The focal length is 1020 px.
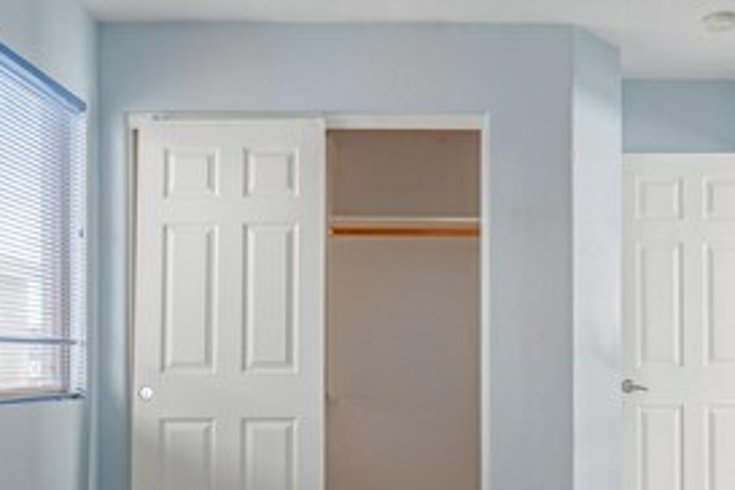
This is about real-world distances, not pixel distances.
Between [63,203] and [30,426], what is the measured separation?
0.91m

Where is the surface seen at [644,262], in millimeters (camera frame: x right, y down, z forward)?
(1319, 83, 4745)

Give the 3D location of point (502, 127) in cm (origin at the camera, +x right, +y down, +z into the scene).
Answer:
(56, -48, 422)

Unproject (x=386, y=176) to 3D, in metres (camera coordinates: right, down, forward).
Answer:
(0.10, -0.32, 4.98)

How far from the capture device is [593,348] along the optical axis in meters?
4.18

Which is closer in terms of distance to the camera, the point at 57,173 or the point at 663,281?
the point at 57,173

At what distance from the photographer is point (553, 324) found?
162 inches

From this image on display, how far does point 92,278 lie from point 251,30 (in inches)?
47.0

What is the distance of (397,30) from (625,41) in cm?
101

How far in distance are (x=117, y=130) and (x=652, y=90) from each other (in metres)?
2.53

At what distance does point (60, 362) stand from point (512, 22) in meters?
2.23

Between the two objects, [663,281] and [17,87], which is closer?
[17,87]

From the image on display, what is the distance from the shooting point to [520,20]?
4.20 meters

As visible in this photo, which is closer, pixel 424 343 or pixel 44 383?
pixel 44 383

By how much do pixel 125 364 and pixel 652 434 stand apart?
7.86 feet

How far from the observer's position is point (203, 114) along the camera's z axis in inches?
169

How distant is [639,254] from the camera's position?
4747 mm

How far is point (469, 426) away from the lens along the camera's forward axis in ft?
16.0

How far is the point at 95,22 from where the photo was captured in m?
4.34

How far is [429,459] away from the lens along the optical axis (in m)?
4.86

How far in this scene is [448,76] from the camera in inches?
167
